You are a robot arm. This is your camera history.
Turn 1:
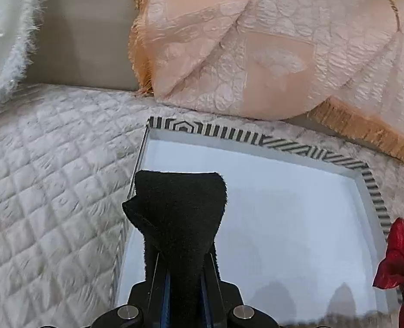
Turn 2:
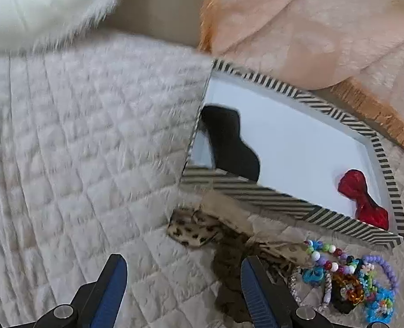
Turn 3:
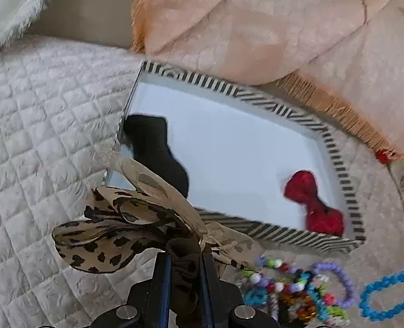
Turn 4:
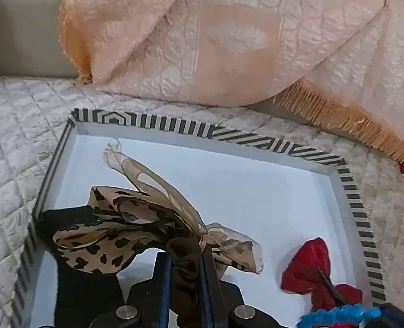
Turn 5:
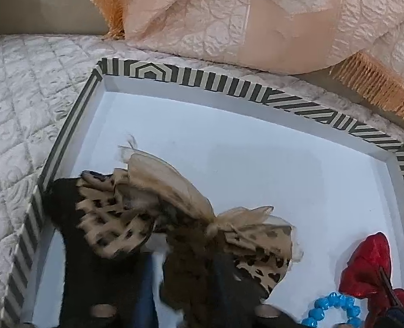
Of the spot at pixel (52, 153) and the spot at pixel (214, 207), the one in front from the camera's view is the spot at pixel (52, 153).
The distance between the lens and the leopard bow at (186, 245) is 5.1 inches.
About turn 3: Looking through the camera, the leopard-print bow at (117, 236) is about 4.4 inches away.
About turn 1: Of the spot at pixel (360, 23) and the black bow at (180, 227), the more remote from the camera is the spot at pixel (360, 23).
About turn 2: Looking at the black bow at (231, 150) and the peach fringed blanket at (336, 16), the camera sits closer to the black bow.
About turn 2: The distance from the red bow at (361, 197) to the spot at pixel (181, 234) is 10.5 inches.
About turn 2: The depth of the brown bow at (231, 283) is 7.9 inches.
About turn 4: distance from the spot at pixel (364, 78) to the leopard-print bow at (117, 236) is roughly 15.0 inches
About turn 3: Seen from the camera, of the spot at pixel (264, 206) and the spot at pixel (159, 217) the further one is the spot at pixel (264, 206).
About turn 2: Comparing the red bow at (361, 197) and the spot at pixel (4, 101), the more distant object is the red bow at (361, 197).
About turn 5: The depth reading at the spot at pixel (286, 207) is 7.8 inches.
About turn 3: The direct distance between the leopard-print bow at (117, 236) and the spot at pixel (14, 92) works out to 12.3 inches.
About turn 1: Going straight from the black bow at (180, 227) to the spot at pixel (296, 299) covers 7.7 inches.
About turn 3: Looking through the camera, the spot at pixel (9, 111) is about 10.6 inches away.
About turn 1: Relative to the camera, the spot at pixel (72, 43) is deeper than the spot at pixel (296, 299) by 6.1 inches.
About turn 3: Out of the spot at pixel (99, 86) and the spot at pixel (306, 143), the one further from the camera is the spot at pixel (306, 143).
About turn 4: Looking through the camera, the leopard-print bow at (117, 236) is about 4.3 inches away.
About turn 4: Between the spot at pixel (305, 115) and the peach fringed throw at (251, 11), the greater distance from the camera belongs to the spot at pixel (305, 115).
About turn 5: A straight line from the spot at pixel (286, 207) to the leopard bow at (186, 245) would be 4.0 inches long.
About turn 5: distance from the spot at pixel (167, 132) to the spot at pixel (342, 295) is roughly 7.3 inches
